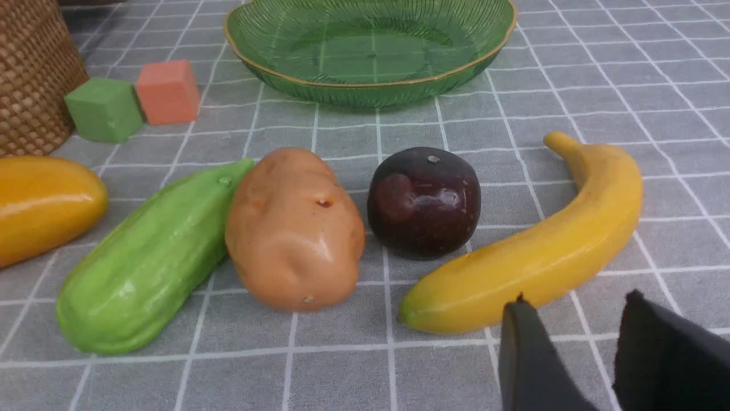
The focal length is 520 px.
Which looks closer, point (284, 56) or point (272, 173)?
point (272, 173)

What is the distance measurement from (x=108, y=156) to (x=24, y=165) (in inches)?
3.49

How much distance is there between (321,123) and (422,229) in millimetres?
174

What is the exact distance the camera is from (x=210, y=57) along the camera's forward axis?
0.503 metres

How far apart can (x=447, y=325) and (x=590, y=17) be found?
0.429m

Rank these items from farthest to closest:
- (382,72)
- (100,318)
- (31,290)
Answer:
(382,72)
(31,290)
(100,318)

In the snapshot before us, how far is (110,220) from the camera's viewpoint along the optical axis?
0.330 m

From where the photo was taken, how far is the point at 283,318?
0.881 feet

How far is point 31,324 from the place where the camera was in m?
0.273

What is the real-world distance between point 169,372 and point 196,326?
27 millimetres

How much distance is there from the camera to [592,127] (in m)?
0.385

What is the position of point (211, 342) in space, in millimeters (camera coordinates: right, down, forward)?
(-82, 64, 260)

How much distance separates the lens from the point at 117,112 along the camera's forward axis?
386 millimetres

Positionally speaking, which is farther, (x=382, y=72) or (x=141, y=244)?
(x=382, y=72)

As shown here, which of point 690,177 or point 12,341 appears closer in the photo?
point 12,341

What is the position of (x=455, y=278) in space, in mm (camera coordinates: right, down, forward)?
(38, 30, 243)

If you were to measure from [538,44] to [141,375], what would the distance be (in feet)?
1.419

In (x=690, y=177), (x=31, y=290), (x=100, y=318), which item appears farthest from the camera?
(x=690, y=177)

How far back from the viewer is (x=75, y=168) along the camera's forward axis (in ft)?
1.014

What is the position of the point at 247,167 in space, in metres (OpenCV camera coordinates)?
(-0.077, -0.028, 0.309)

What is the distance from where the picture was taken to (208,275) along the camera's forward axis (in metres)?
0.293

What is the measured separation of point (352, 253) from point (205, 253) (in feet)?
0.262

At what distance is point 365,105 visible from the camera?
1.330ft
